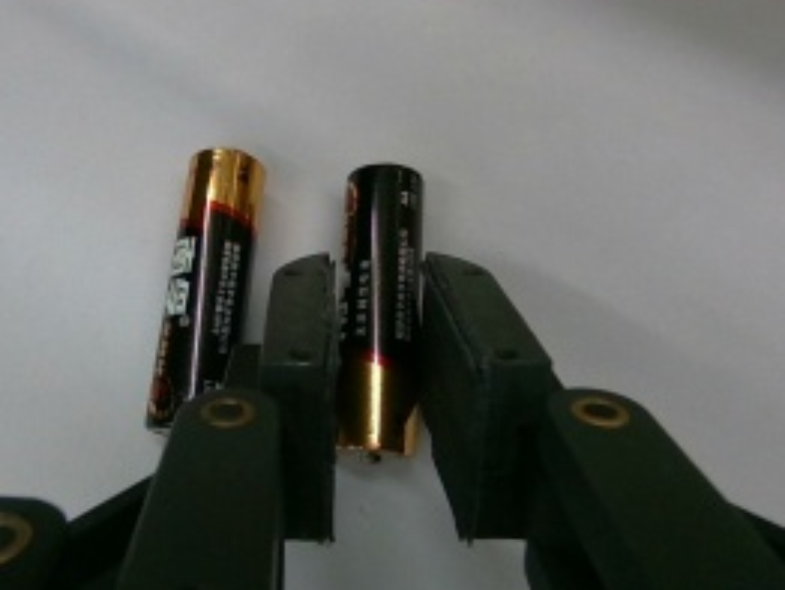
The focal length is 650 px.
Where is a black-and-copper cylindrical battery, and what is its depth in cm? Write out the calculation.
Position in the image: (382, 190)
Edges: (374, 456), (384, 166)
Span in pixels = sqrt((384 - 374)^2 + (456 - 166)^2) = 290 px
Actual span: about 4.3 cm
Distance = focal length * actual span / span in pixels = 650 * 4.3 / 290 = 9.6 cm
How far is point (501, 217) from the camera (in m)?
0.121
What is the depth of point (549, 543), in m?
0.069
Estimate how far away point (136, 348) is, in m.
0.114
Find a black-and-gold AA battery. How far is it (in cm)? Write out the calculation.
Position in the image: (211, 265)
Edges: (170, 285), (244, 298)
Span in pixels = sqrt((244 - 170)^2 + (298 - 285)^2) = 75 px
Actual span: about 1.2 cm
Distance = focal length * actual span / span in pixels = 650 * 1.2 / 75 = 10.4 cm
